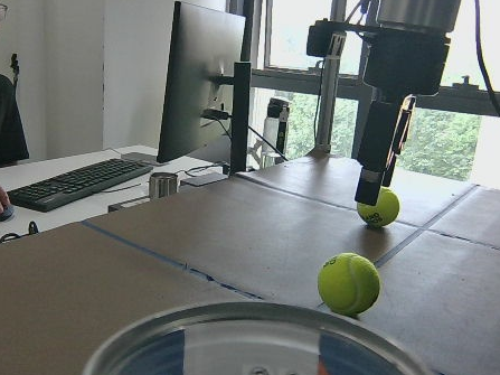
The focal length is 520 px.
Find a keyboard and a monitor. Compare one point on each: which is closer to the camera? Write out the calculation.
Keyboard: at (72, 186), depth ≈ 126.0 cm
Monitor: at (206, 36), depth ≈ 113.1 cm
Compare the depths: 113.1 < 126.0
Answer: monitor
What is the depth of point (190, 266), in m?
0.675
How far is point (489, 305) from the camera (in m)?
0.619
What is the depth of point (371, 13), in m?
0.575
